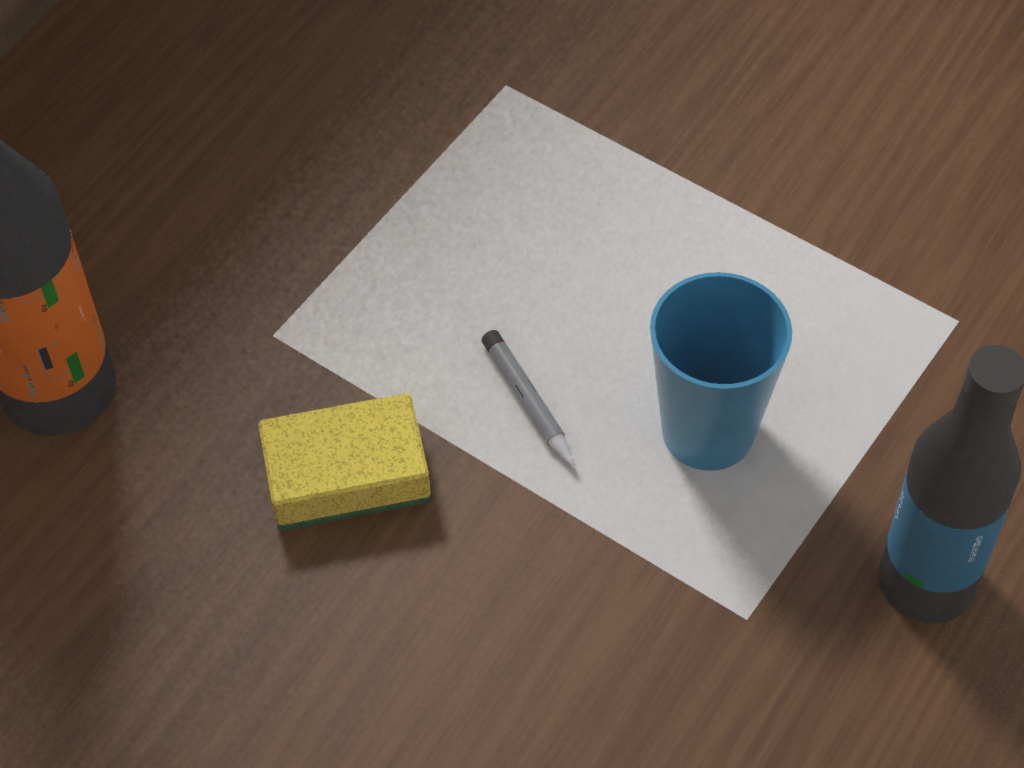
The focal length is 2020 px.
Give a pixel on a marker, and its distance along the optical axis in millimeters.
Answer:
(527, 394), 1297 millimeters

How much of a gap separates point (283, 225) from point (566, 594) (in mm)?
345

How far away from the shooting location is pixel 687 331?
125.4 cm

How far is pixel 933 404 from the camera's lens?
1.304 m

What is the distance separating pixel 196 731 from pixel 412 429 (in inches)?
8.93

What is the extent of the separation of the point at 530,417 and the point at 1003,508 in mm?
319

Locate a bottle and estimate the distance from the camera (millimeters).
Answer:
(956, 494), 1099 millimeters

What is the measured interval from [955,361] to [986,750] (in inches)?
10.77

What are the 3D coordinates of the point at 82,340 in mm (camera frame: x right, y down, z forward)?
(-265, -27, 1244)

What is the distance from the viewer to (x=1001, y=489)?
109.9 cm

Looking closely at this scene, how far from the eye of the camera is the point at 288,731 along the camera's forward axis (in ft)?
3.886

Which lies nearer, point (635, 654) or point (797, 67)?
point (635, 654)

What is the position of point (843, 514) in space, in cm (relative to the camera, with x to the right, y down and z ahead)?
(20.7, 8.2, 126.0)

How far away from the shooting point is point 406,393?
127.5 cm

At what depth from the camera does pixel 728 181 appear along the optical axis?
4.622ft

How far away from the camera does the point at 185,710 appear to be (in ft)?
3.913

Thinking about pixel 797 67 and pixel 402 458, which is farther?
pixel 797 67

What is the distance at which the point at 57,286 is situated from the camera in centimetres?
119.1
